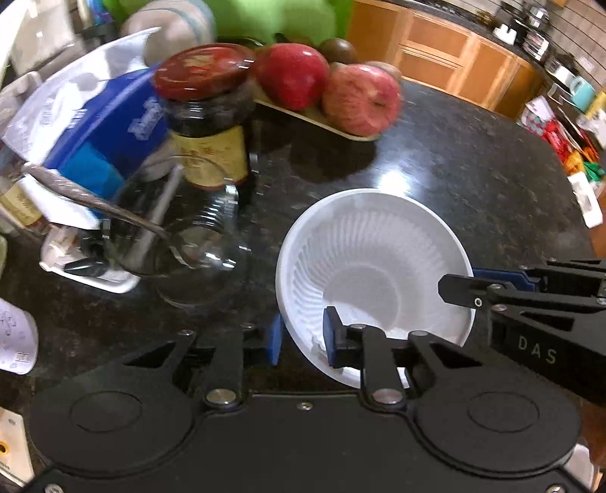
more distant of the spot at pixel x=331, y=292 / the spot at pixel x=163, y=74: the spot at pixel x=331, y=292
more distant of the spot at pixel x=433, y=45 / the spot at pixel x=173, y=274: the spot at pixel x=433, y=45
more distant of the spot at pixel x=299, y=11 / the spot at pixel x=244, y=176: the spot at pixel x=299, y=11
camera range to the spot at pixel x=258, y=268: 21.7 centimeters
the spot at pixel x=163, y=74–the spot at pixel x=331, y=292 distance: 18.2 centimeters
